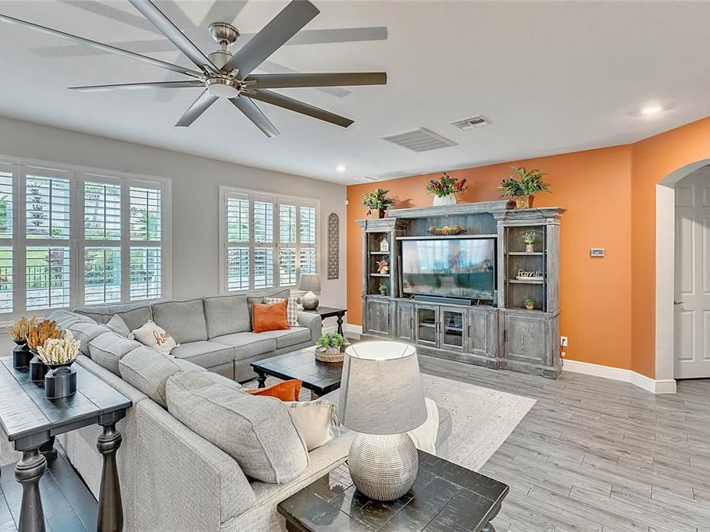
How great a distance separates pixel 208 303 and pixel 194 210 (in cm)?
131

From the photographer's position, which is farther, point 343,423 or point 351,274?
point 351,274

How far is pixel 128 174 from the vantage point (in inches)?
172

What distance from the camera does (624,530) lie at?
2.05 m

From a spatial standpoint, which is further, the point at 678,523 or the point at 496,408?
the point at 496,408

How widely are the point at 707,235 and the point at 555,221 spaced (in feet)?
5.59

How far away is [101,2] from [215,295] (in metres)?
3.71

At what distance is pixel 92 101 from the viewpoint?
317cm

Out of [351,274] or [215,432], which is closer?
[215,432]

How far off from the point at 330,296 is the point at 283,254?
1299 mm

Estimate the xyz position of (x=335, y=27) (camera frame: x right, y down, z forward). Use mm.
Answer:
(-108, -1347, 2099)

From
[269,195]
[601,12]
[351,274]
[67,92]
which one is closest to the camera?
[601,12]

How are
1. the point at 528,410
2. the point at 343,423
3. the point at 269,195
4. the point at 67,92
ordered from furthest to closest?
the point at 269,195 > the point at 528,410 > the point at 67,92 > the point at 343,423

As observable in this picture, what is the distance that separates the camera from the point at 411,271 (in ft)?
19.6

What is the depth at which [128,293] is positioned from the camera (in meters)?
4.41

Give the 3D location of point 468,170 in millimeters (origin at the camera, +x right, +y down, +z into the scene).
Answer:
(1727, -1456, 5631)

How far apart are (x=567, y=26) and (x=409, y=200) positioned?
14.2 ft

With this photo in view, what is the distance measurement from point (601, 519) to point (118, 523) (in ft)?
8.43

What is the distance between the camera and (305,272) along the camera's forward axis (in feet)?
20.9

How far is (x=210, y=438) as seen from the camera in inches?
55.4

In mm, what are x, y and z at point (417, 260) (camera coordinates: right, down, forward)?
(993, -94, 5867)

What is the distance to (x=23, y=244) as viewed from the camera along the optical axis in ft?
12.0

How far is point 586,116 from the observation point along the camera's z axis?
3450mm
